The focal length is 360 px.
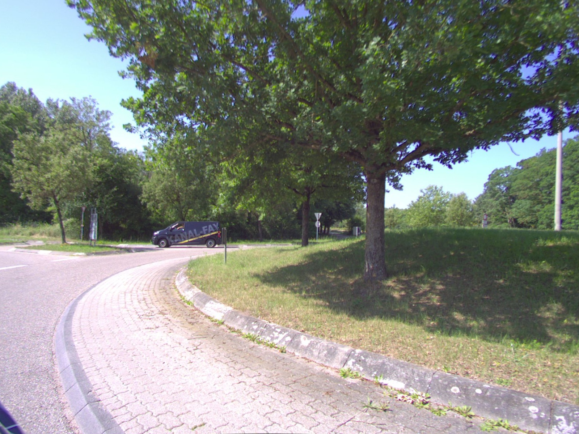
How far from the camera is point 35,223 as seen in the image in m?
37.3

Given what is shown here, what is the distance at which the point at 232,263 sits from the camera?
11.8m

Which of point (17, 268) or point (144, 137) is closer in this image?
point (144, 137)

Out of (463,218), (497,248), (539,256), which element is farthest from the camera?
(463,218)

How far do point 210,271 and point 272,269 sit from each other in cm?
179

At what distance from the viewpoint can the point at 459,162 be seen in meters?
6.95

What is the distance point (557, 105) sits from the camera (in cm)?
410

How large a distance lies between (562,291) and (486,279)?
3.28 feet

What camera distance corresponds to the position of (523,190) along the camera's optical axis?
231ft

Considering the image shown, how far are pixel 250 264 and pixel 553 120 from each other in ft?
30.1

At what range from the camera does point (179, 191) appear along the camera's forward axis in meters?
28.6

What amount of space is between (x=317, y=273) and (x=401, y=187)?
272 inches

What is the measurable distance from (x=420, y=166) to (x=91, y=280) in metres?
8.80

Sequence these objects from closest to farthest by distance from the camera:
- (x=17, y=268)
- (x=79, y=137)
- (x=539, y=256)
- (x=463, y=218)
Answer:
(x=539, y=256) → (x=17, y=268) → (x=79, y=137) → (x=463, y=218)

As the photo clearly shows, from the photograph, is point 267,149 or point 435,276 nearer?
point 435,276

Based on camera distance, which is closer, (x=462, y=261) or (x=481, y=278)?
(x=481, y=278)

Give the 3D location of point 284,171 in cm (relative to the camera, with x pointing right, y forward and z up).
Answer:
(-16, 1040, 128)

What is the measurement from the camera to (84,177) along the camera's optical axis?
2266 cm

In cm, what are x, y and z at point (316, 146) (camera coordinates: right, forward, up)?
(49, 673, 127)

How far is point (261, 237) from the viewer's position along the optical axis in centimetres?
3234

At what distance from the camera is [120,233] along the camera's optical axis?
1439 inches

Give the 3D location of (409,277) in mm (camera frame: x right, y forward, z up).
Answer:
(2176, 6745, -1082)

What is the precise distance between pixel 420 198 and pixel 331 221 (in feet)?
80.3
